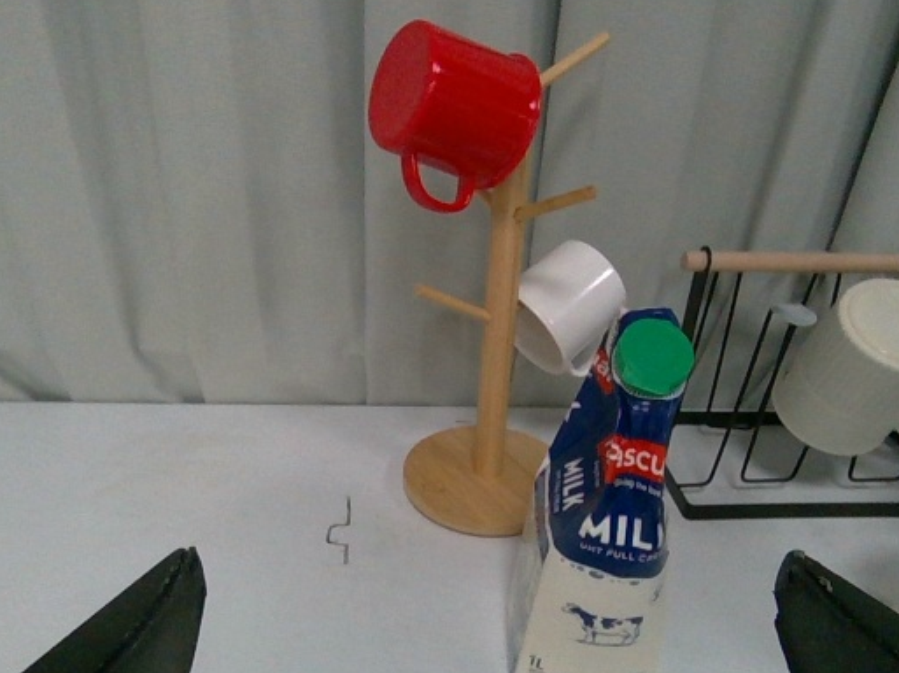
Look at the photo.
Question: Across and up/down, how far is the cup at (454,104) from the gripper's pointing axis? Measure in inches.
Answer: right by 0.5; up by 1.1

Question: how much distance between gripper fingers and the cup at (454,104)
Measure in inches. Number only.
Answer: 11.6

